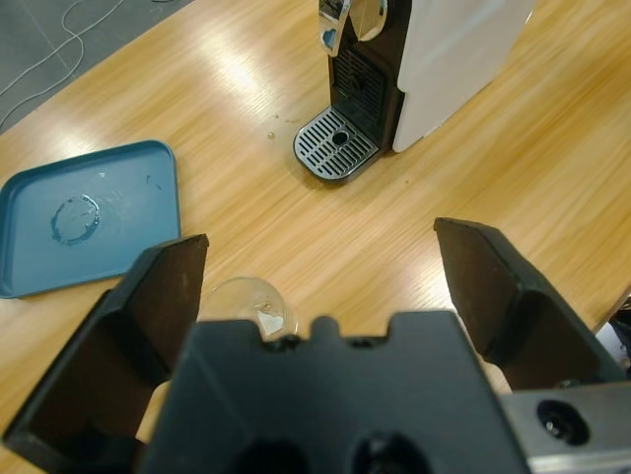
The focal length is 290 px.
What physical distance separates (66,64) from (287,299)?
6.722ft

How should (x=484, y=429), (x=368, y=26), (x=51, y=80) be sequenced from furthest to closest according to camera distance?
(x=51, y=80)
(x=368, y=26)
(x=484, y=429)

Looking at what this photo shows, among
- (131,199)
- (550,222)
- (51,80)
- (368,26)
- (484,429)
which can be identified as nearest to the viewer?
(484,429)

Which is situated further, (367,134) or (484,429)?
(367,134)

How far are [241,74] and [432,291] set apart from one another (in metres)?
0.380

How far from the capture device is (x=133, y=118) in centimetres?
39.6

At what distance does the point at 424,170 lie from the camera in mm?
347

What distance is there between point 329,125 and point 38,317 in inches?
15.85

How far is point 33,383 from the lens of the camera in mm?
310

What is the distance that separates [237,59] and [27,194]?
1.095 feet

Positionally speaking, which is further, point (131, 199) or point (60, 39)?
point (60, 39)

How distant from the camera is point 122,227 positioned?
0.352 metres

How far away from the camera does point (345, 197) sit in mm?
345

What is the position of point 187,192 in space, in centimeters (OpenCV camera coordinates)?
(-16.6, -7.9, 36.1)

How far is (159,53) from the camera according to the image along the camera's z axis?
1.394 ft

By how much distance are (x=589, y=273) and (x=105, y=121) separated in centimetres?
61.9

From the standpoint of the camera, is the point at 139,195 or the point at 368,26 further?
the point at 139,195

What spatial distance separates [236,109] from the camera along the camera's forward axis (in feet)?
1.278

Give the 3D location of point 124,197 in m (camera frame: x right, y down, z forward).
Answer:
(-0.246, -0.072, 0.363)

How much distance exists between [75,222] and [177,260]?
36.9cm

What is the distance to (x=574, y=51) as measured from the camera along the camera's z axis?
37.7cm

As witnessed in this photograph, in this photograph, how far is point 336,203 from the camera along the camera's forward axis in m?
0.343

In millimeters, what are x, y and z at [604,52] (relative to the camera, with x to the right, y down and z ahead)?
(383, -275, 374)
